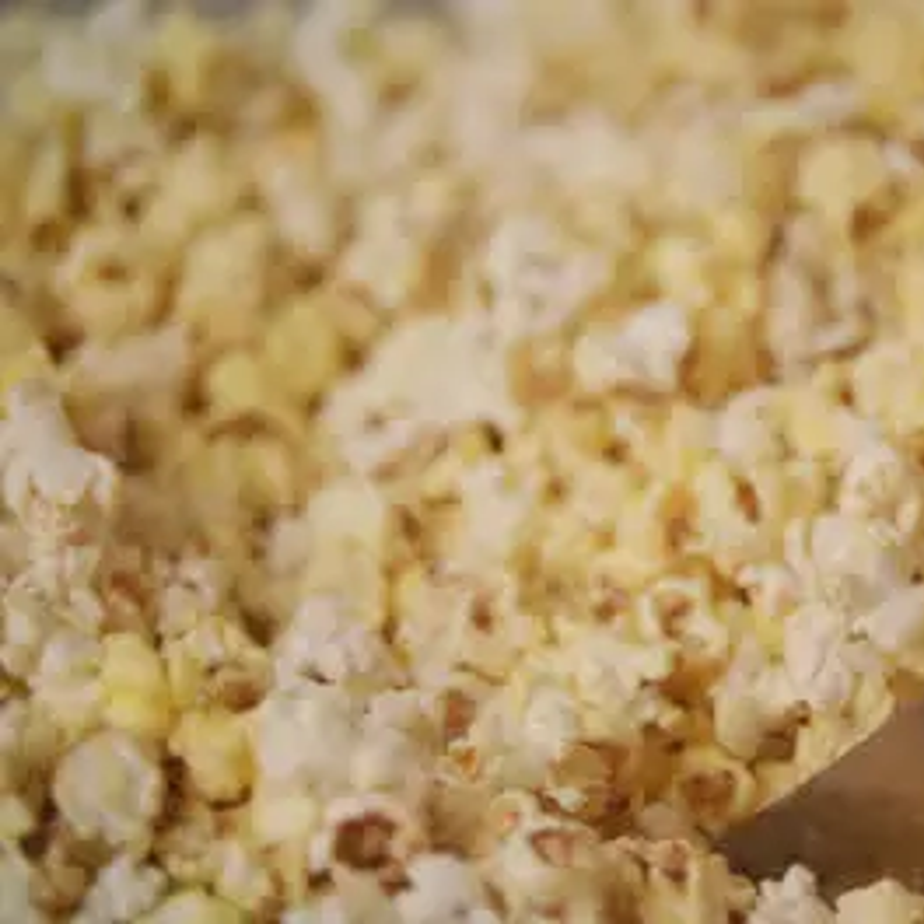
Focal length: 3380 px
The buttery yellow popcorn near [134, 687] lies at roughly 576 millimeters from the camera.
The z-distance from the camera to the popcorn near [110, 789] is 565 millimeters.
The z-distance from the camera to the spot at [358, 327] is 662 millimeters.
